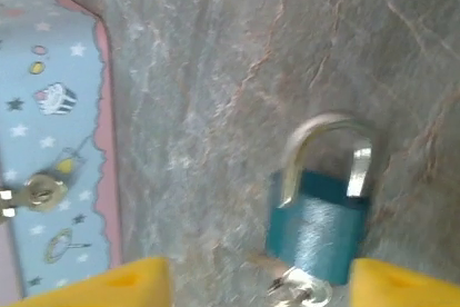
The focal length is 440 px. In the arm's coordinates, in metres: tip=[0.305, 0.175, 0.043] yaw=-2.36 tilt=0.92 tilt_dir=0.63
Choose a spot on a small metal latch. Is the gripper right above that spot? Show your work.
Small metal latch: pixel (19, 200)
Going straight down, the gripper lands at: (338, 240)
Error right in the picture ≈ -0.165 m
Error up in the picture ≈ -0.047 m (measured in the arm's xy plane; from this camera angle, the point appears above the landing spot)
Picture right, in the arm's axes = (cos(yaw), sin(yaw)) = (cos(-2.36), sin(-2.36)) = (-0.710, -0.704)
Picture up, in the arm's axes = (-sin(yaw), cos(yaw)) = (0.704, -0.710)
Move = error right × picture right + error up × picture up = -0.165 × (-0.710, -0.704) + (-0.047) × (0.704, -0.710) = (0.084, 0.150) m
Goal = tip + move = (0.305, 0.175) + (0.084, 0.150) = (0.389, 0.325) m
Distance to move = √(0.084² + 0.150²) = 0.172 m
Lined up (within 0.02 m)? 0.172 ≥ 0.02, so no
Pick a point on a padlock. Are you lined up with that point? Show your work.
Padlock: pixel (316, 233)
Going straight down, the gripper lands at: (338, 240)
Error right in the picture ≈ -0.006 m
Error up in the picture ≈ 0.000 m
Picture right, in the arm's axes = (cos(yaw), sin(yaw)) = (cos(-2.36), sin(-2.36)) = (-0.710, -0.704)
Picture up, in the arm's axes = (-sin(yaw), cos(yaw)) = (0.704, -0.710)
Move = error right × picture right + error up × picture up = -0.006 × (-0.710, -0.704) + 0.000 × (0.704, -0.710) = (0.004, 0.004) m
Goal = tip + move = (0.305, 0.175) + (0.004, 0.004) = (0.309, 0.179) m
Distance to move = √(0.004² + 0.004²) = 0.006 m
Lined up (within 0.02 m)? 0.006 < 0.02, so yes
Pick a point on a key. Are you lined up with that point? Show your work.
Key: pixel (297, 293)
Going straight down, the gripper lands at: (338, 240)
Error right in the picture ≈ -0.020 m
Error up in the picture ≈ -0.033 m
Picture right, in the arm's axes = (cos(yaw), sin(yaw)) = (cos(-2.36), sin(-2.36)) = (-0.710, -0.704)
Picture up, in the arm's axes = (-sin(yaw), cos(yaw)) = (0.704, -0.710)
Move = error right × picture right + error up × picture up = -0.020 × (-0.710, -0.704) + (-0.033) × (0.704, -0.710) = (-0.009, 0.038) m
Goal = tip + move = (0.305, 0.175) + (-0.009, 0.038) = (0.296, 0.213) m
Distance to move = √((-0.009)² + 0.038²) = 0.039 m
Lined up (within 0.02 m)? 0.039 ≥ 0.02, so no
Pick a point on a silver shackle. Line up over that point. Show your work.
Silver shackle: pixel (330, 147)
Going straight down, the gripper lands at: (338, 240)
Error right in the picture ≈ -0.011 m
Error up in the picture ≈ 0.018 m
Picture right, in the arm's axes = (cos(yaw), sin(yaw)) = (cos(-2.36), sin(-2.36)) = (-0.710, -0.704)
Picture up, in the arm's axes = (-sin(yaw), cos(yaw)) = (0.704, -0.710)
Move = error right × picture right + error up × picture up = -0.011 × (-0.710, -0.704) + 0.018 × (0.704, -0.710) = (0.020, -0.005) m
Goal = tip + move = (0.305, 0.175) + (0.020, -0.005) = (0.325, 0.170) m
Distance to move = √(0.020² + (-0.005)²) = 0.021 m
Lined up to begin with (within 0.02 m)? 0.021 ≥ 0.02, so no
